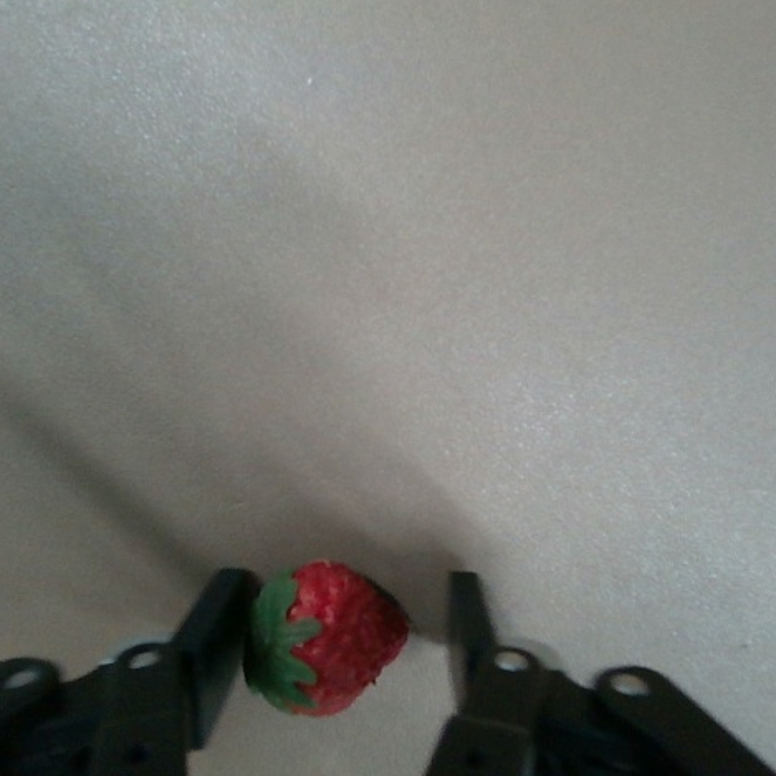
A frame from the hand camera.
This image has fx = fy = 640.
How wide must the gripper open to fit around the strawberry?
About 0.030 m
